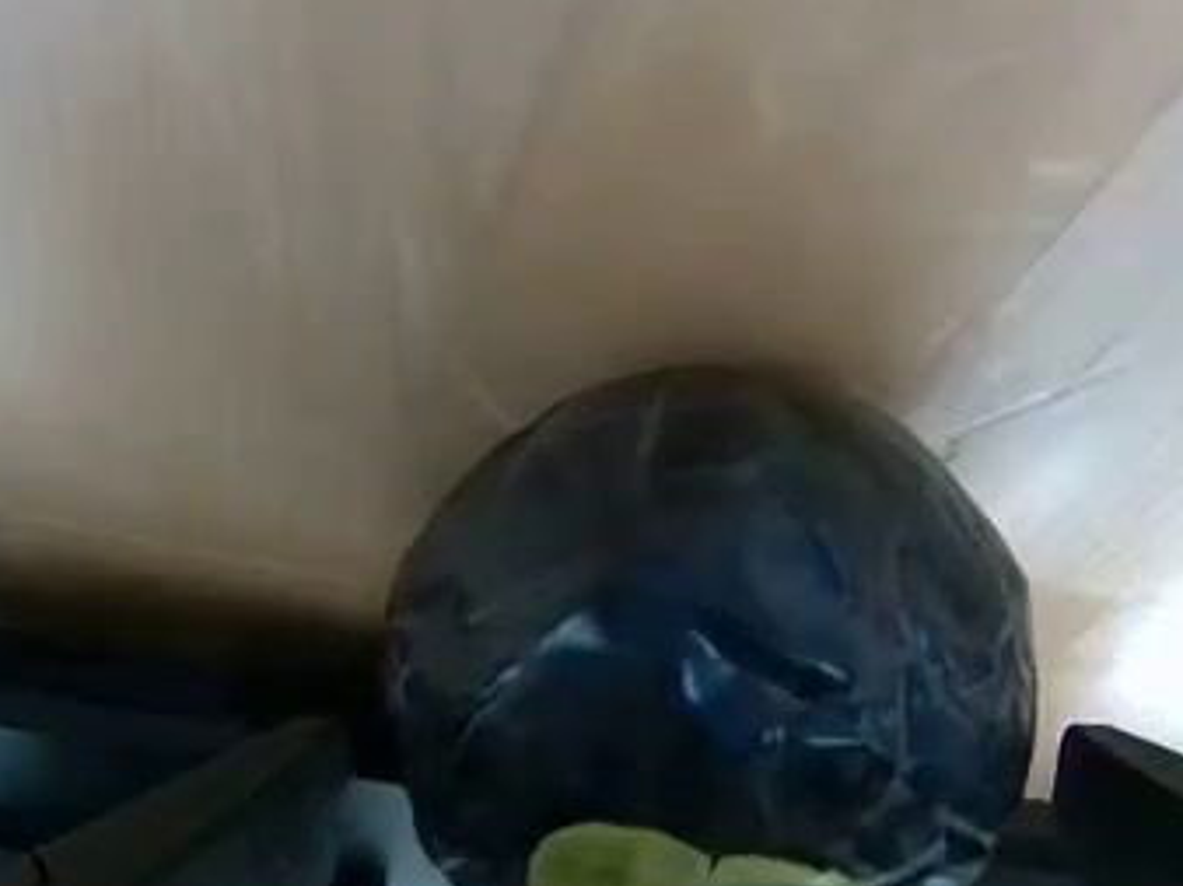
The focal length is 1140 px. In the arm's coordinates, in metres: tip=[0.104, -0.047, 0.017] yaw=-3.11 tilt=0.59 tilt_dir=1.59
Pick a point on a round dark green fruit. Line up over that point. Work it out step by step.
Round dark green fruit: pixel (708, 597)
Where the gripper would land: (695, 770)
Error right in the image ≈ 0.000 m
Error up in the image ≈ 0.029 m
Image right, in the arm's axes = (cos(yaw), sin(yaw)) = (cos(-3.11), sin(-3.11)) = (-1.000, -0.032)
Image up, in the arm's axes = (-sin(yaw), cos(yaw)) = (0.032, -1.000)
Move = error right × image right + error up × image up = 0.000 × (-1.000, -0.032) + 0.029 × (0.032, -1.000) = (0.001, -0.029) m
New position = tip + move = (0.104, -0.047) + (0.001, -0.029) = (0.105, -0.076) m
Length of the move = √(0.001² + (-0.029)²) = 0.029 m
Already lined up (within 0.02 m)? 0.029 ≥ 0.02, so no
